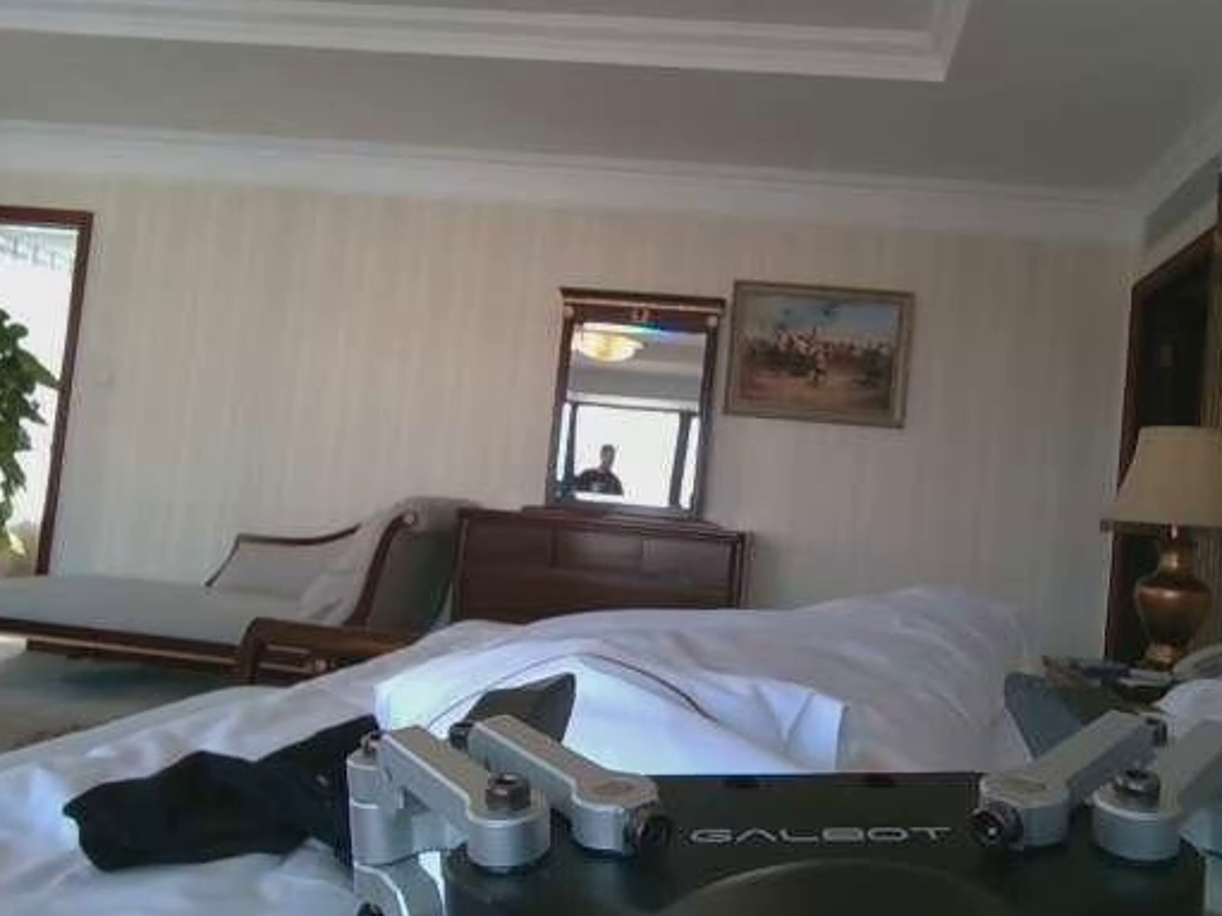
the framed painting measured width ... 0.78 m
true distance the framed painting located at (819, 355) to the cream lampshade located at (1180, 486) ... 1.84 m
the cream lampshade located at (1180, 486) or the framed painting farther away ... the framed painting
